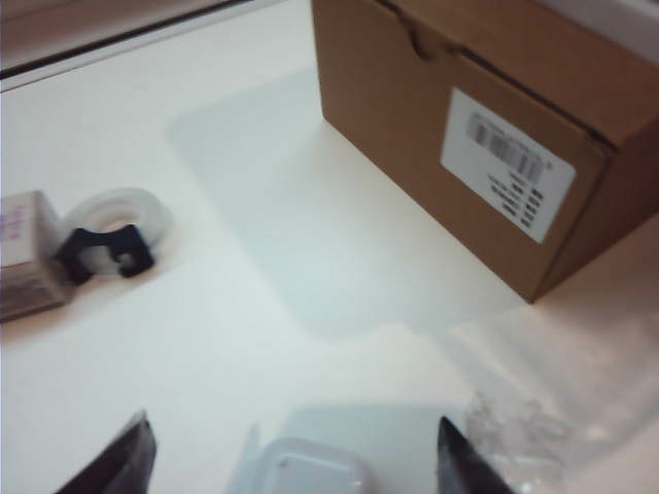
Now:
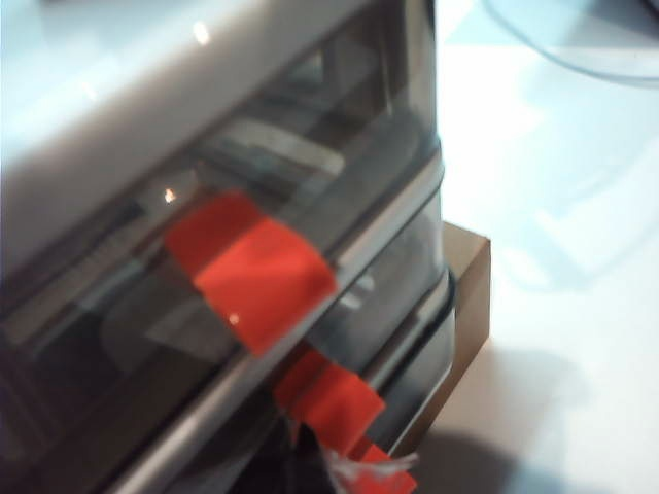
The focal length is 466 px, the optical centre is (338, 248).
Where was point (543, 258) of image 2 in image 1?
out of view
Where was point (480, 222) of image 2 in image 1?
out of view
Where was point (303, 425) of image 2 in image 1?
on the gripper
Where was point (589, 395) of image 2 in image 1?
out of view
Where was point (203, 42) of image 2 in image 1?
out of view
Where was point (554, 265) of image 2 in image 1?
out of view
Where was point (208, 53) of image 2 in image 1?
out of view
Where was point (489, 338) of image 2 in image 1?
out of view
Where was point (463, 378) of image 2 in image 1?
out of view
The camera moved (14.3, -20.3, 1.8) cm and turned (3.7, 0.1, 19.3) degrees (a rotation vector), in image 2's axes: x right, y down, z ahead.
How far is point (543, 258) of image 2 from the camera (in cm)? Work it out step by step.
Same point in image 1: out of view, so can't triangulate
Depth by eye ≈ 31.5 cm
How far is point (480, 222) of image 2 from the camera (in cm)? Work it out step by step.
Same point in image 1: out of view, so can't triangulate
Depth by eye ≈ 34.7 cm
